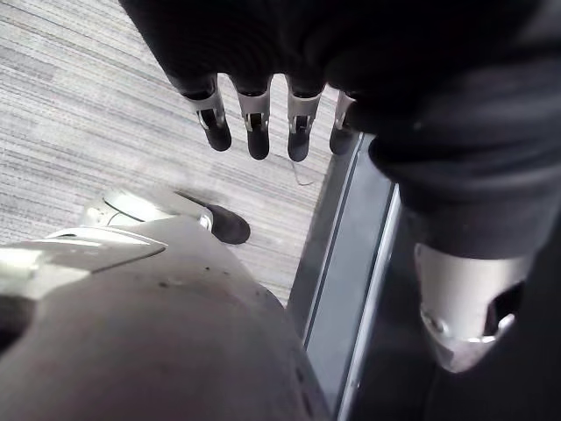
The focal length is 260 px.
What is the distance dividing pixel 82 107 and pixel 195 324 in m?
0.641

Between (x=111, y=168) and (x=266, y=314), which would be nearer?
(x=266, y=314)

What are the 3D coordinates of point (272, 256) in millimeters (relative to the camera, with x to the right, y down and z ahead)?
(-41, 91, 635)

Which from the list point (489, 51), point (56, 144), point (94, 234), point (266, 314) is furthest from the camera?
point (56, 144)

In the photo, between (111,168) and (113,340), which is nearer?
(113,340)

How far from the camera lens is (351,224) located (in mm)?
540

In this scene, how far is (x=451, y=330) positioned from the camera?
3.44 inches

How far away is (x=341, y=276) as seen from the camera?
0.520 m

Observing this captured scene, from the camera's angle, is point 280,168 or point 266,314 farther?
point 280,168

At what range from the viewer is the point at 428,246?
78mm

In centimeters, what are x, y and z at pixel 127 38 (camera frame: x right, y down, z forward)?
(-34.1, -38.0, 56.2)

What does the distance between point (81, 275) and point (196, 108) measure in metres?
0.093

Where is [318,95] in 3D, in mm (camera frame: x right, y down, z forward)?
(15, -62, 134)

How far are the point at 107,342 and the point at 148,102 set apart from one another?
62.4cm

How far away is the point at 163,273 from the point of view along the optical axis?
10.9 cm

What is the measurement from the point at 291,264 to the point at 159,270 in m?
0.548

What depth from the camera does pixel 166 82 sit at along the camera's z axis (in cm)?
58.1

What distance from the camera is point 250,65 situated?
0.086 meters

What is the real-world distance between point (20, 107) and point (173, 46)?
65.3cm

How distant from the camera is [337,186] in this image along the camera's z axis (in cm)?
58.8

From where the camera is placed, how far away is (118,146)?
0.547 meters

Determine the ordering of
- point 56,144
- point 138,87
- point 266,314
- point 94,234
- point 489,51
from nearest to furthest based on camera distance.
point 489,51 → point 266,314 → point 94,234 → point 56,144 → point 138,87

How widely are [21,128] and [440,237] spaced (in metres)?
0.716
